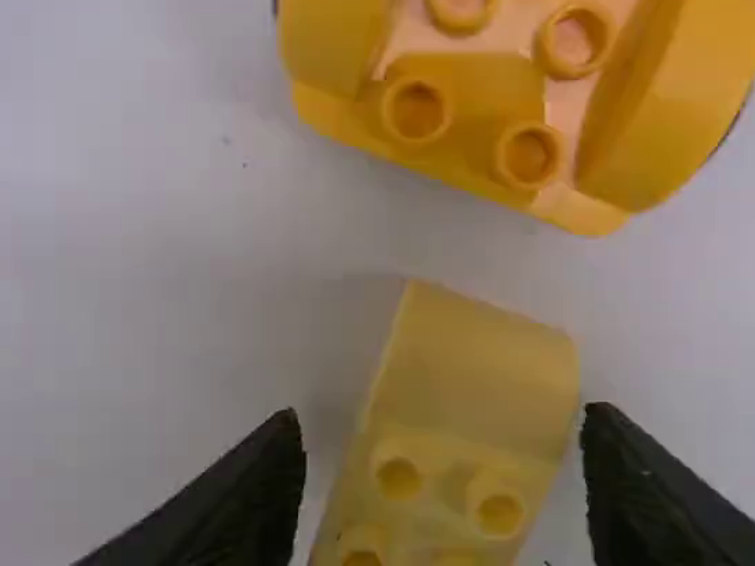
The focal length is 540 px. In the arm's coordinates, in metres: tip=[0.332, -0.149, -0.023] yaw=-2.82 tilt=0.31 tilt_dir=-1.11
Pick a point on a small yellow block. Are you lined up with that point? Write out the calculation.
Small yellow block: pixel (474, 378)
Spot straight below the gripper: (445, 435)
Gap right in the picture ≈ 0.004 m
Gap up in the picture ≈ 0.013 m
Picture right, in the arm's axes = (cos(yaw), sin(yaw)) = (cos(-2.82), sin(-2.82)) = (-0.949, -0.316)
Picture up, in the arm's axes = (-sin(yaw), cos(yaw)) = (0.316, -0.949)
Move = gap right · picture right + gap up · picture up = 0.004 · (-0.949, -0.316) + 0.013 · (0.316, -0.949) = (0.000, -0.014) m
Target = tip + move = (0.332, -0.149) + (0.000, -0.014) = (0.332, -0.163) m
Distance to move = √(0.000² + (-0.014)²) = 0.014 m
Lined up (within 0.02 m)? 0.014 < 0.02, so yes
